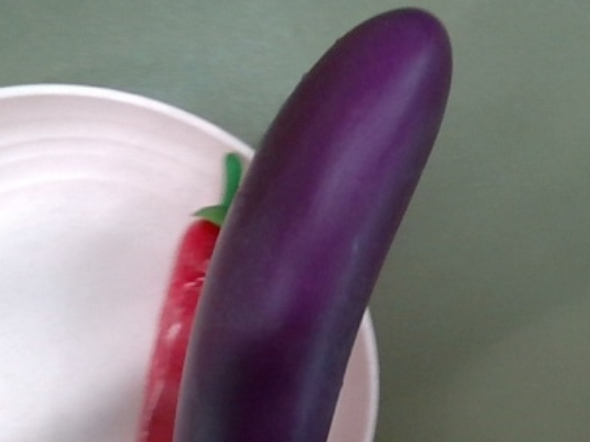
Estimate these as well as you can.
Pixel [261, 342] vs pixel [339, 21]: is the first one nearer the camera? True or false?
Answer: true
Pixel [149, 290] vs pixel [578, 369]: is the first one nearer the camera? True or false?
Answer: true
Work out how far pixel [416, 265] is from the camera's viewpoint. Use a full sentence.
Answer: Measured from the camera, pixel [416, 265] is 8.9 inches away.
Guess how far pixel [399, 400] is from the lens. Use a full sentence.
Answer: The camera sees pixel [399, 400] at a depth of 9.0 inches.
